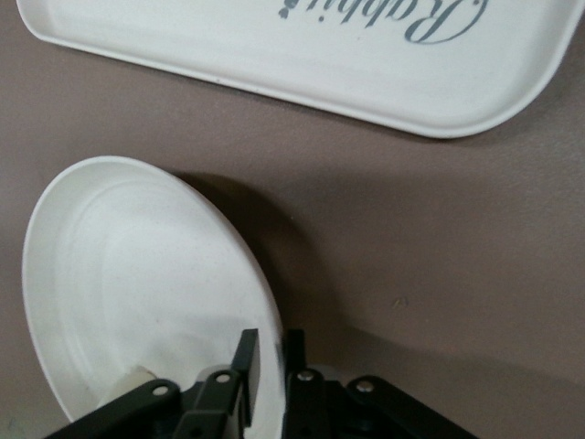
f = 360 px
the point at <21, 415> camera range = 0.31m
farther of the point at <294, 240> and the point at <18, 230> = The point at <18, 230>
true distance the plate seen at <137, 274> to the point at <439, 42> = 0.20m
